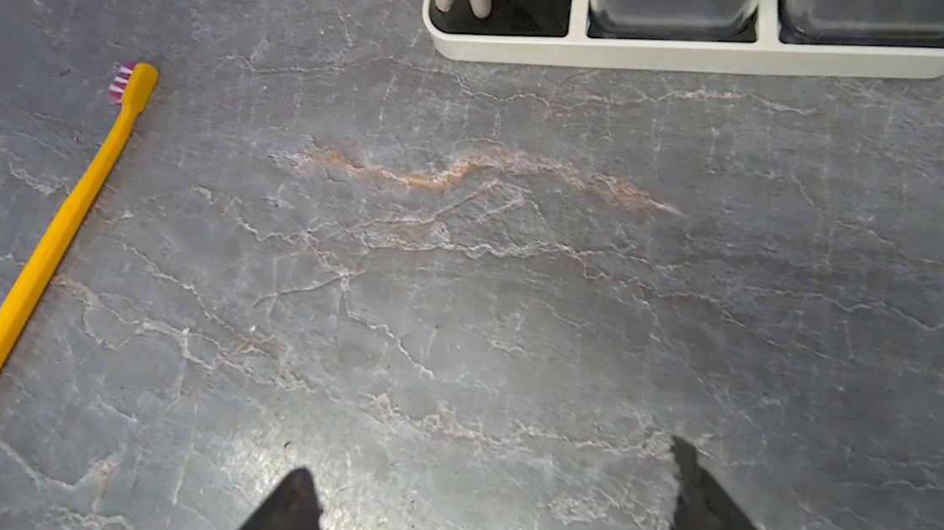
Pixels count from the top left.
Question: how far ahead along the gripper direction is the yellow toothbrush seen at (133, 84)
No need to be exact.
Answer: 0.22 m.

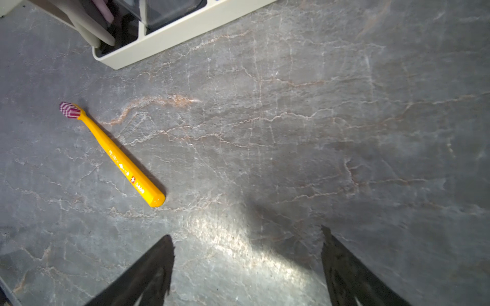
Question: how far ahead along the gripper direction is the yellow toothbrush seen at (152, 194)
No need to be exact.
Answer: 0.06 m.

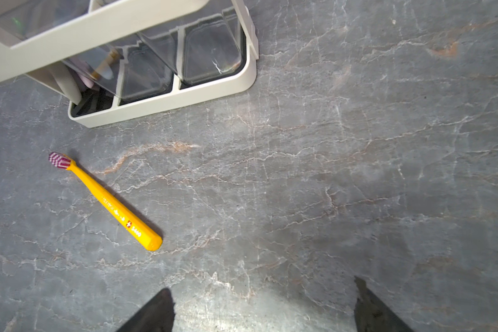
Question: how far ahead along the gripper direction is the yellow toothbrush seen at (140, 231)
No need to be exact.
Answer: 0.09 m.

